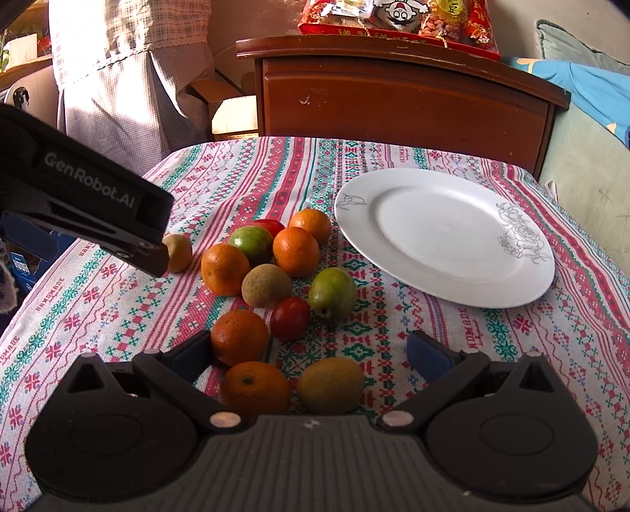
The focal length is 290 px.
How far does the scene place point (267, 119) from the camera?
0.39 metres

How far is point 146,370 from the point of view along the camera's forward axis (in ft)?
0.24

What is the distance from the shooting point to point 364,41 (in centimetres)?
28.3

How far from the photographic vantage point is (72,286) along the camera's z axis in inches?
7.17

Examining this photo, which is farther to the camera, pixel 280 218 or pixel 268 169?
pixel 268 169

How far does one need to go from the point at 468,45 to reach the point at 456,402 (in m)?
0.62

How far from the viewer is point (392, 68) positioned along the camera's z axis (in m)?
0.31

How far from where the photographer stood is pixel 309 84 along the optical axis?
345mm

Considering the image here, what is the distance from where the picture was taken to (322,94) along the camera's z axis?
35.3 cm

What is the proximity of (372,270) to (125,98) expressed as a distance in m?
0.54

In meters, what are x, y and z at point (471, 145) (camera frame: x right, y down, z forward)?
(0.233, -0.174, 0.356)

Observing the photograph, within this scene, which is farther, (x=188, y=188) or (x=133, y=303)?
(x=188, y=188)

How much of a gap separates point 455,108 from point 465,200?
15.9 centimetres

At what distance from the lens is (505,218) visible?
9.63 inches

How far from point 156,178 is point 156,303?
0.22m

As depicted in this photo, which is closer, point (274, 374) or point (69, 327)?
point (274, 374)

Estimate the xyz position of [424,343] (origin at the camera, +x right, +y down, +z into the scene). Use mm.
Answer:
(47, 32, 113)

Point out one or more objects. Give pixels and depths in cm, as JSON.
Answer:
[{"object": "white plate", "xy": [445, 284], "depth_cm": 17.4}]
